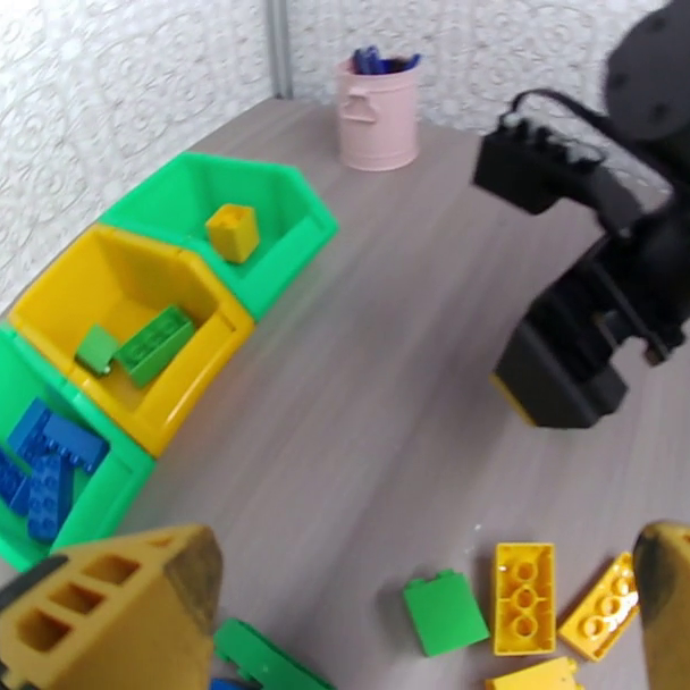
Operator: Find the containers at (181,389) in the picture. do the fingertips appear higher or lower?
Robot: Lower.
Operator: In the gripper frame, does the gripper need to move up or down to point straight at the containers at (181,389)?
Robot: Down.
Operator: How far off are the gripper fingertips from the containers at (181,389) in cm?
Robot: About 23.7 cm.
